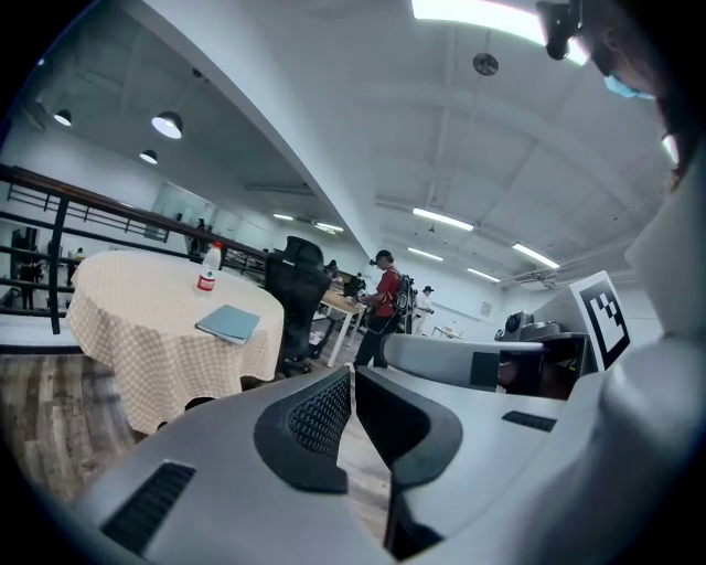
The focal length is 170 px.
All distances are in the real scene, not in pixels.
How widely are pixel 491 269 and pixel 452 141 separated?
448.0 centimetres

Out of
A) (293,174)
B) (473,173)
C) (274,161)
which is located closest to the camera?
(473,173)

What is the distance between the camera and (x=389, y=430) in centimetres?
6.9

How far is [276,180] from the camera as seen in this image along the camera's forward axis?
14.268 ft

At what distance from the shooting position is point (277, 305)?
0.868 metres

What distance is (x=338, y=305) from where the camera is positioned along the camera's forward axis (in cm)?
189.9

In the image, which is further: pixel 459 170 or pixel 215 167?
pixel 215 167

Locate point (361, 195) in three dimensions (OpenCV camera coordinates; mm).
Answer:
(197, -1892, 3346)

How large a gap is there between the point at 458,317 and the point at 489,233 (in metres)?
2.786

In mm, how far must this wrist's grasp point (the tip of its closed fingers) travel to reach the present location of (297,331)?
1041

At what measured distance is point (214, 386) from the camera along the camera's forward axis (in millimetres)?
371

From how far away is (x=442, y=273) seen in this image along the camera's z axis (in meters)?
5.112

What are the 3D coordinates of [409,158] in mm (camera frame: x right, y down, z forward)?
(1080, -2349, 2601)

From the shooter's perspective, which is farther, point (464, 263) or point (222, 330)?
point (464, 263)

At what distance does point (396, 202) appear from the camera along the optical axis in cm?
397.8

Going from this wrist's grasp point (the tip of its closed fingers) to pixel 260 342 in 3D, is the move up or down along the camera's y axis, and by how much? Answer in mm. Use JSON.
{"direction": "down", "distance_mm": 162}

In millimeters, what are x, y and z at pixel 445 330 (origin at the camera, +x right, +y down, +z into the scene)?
(2140, 1087, 3474)

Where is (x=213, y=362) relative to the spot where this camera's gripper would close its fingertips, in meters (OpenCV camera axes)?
(-0.400, 0.171, 0.254)

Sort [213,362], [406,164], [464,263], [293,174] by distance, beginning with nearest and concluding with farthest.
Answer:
[213,362] → [406,164] → [293,174] → [464,263]

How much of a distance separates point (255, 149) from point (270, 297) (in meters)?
4.268

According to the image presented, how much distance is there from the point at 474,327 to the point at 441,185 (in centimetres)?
449.3

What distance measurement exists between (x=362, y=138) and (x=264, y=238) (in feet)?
16.350

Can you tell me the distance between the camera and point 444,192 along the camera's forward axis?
9.962 feet

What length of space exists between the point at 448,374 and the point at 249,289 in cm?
108.7

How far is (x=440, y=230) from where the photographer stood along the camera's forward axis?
4.280 meters

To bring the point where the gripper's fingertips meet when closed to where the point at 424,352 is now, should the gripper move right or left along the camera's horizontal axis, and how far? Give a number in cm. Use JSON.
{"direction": "right", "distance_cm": 3.5}

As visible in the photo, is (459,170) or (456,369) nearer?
(456,369)
